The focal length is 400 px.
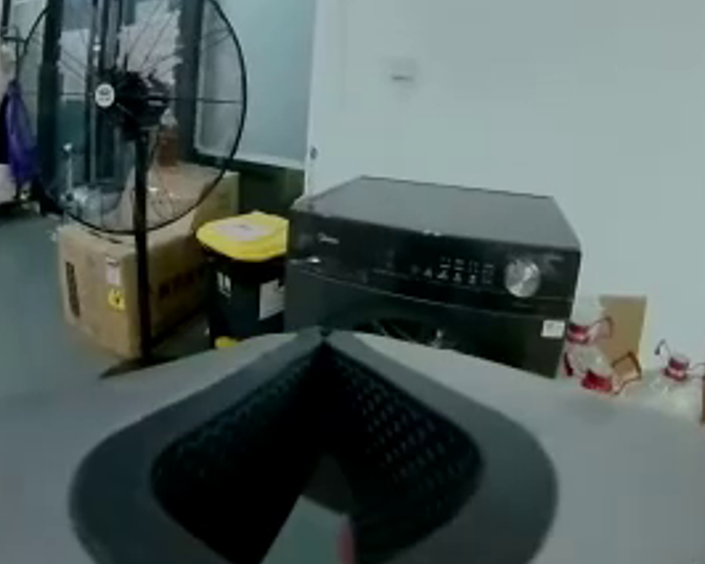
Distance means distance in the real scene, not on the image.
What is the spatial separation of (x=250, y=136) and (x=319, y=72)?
29.65 inches

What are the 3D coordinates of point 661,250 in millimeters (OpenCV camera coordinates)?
(1111, -40, 1290)

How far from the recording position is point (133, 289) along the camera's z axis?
1464mm

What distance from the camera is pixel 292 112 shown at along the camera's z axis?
189.3 centimetres

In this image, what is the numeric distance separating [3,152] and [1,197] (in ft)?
1.18

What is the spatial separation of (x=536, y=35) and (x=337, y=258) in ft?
3.49

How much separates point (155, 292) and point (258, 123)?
1.04 m

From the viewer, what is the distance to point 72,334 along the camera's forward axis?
5.359ft

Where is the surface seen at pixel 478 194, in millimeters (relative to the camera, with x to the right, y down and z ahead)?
(363, -235, 1108)

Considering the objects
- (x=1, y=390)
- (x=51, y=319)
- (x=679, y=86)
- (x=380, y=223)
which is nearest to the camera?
(x=380, y=223)

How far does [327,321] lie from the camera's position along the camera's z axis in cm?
92.0

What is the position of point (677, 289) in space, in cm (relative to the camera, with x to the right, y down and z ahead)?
(119.5, 11.2, 132.5)

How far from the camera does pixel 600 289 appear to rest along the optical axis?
1418 mm

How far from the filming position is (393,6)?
124.5cm

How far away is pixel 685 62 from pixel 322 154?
4.612ft

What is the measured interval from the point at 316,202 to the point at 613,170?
106.0 centimetres

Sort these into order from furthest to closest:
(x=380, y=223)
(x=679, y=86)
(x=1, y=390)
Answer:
(x=1, y=390), (x=679, y=86), (x=380, y=223)

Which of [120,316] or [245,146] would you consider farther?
[245,146]

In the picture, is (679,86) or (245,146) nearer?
(679,86)

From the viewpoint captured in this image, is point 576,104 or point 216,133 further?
point 216,133

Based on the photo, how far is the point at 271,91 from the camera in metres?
1.89

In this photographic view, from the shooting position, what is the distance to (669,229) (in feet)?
4.11

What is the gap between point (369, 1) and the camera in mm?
1264
